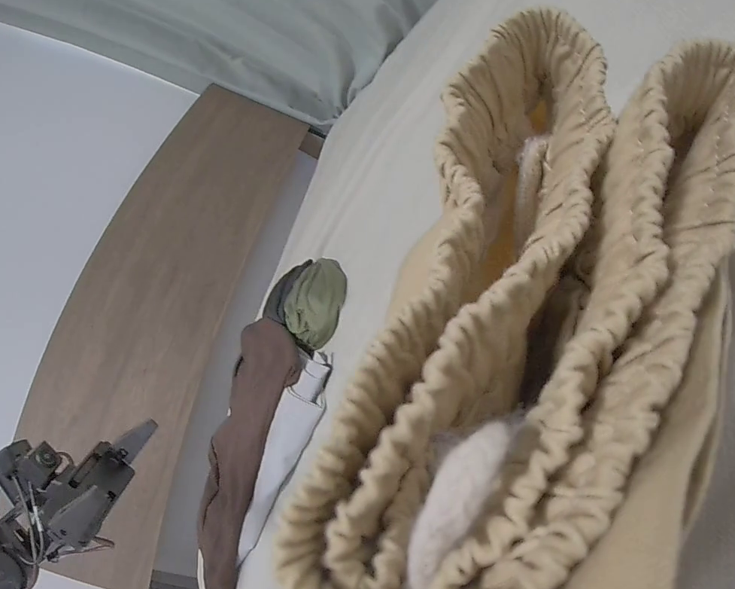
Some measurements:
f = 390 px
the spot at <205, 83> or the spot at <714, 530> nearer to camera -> spot at <714, 530>
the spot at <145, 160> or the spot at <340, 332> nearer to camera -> spot at <340, 332>
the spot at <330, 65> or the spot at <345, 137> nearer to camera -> spot at <345, 137>
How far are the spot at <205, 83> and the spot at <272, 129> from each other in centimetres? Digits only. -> 30
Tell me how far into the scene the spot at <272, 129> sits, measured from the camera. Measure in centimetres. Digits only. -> 133
